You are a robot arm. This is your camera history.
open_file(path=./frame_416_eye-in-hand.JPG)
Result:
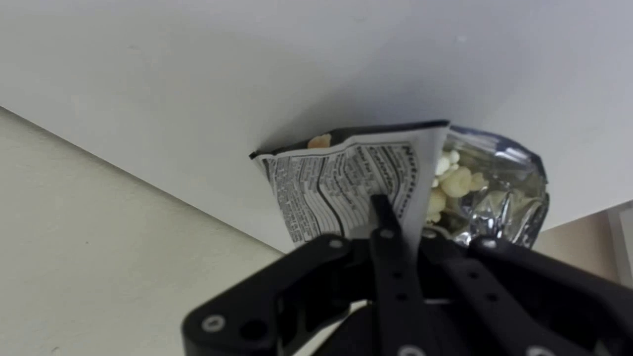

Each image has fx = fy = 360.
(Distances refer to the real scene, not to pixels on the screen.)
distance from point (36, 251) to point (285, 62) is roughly 0.280 m
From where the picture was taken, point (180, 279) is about 0.355 m away.
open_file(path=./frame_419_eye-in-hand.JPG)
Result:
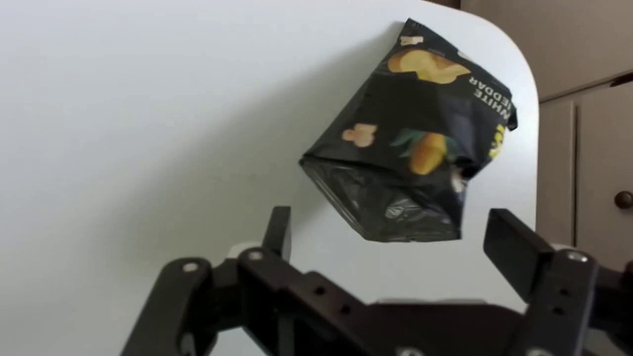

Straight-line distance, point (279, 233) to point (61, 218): 0.174 m.
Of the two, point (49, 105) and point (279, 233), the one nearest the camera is point (279, 233).
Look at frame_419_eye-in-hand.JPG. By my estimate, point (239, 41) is 0.263 m from the camera.
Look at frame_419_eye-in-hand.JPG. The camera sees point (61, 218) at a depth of 0.226 m.
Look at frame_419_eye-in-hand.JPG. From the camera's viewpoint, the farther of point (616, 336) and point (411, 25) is point (411, 25).
